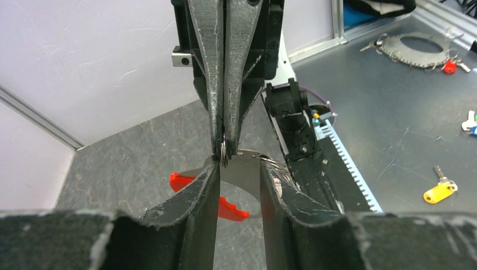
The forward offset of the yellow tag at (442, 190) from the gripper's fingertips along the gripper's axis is 4 in.
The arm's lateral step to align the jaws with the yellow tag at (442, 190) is 14 in right.
